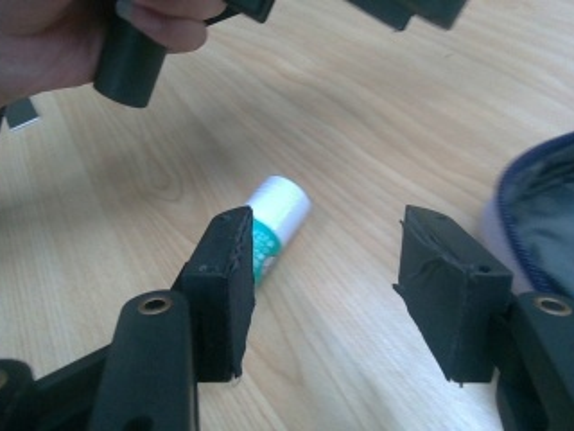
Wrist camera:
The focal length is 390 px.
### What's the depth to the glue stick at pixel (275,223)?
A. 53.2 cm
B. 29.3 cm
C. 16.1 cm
C

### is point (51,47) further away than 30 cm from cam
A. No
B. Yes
A

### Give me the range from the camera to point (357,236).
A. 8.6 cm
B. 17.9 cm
B

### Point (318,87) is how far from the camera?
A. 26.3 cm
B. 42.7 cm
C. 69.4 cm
A

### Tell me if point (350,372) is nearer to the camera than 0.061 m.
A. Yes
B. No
B

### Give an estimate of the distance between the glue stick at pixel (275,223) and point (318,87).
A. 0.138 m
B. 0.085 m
A

